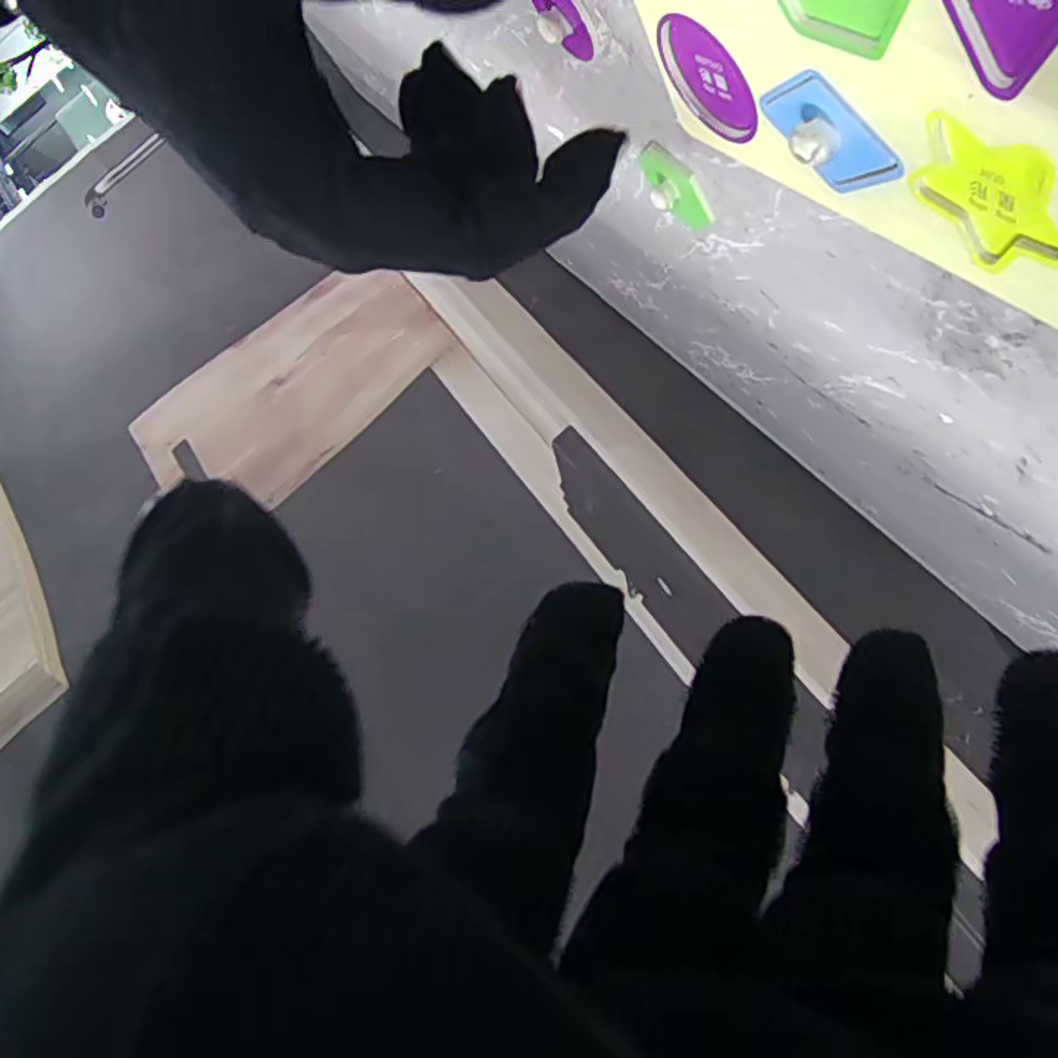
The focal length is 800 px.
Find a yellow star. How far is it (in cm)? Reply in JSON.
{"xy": [986, 185], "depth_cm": 20.3}
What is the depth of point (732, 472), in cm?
59.5
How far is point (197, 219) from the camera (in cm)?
90.7
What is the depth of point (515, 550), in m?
0.641
